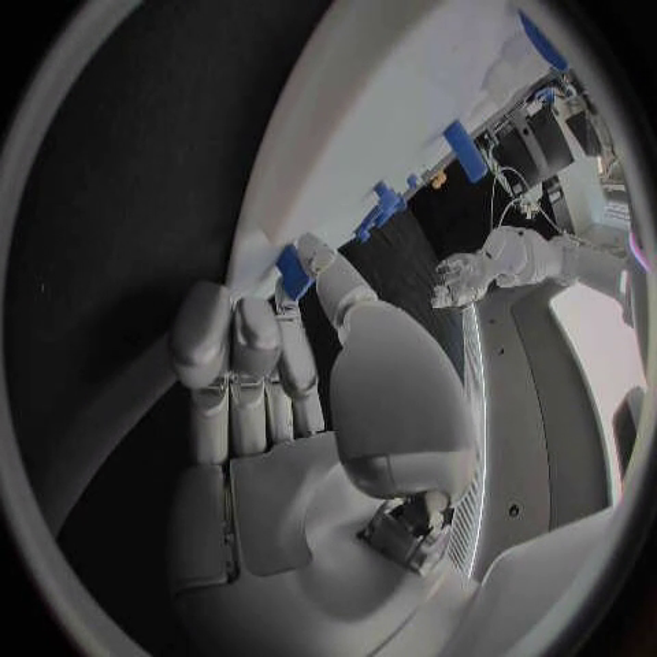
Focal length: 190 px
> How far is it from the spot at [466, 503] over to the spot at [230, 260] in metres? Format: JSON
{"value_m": 1.576}
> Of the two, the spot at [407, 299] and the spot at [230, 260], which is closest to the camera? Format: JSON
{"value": "spot at [230, 260]"}
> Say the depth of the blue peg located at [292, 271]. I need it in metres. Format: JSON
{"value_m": 0.115}
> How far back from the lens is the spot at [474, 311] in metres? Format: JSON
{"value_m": 2.109}
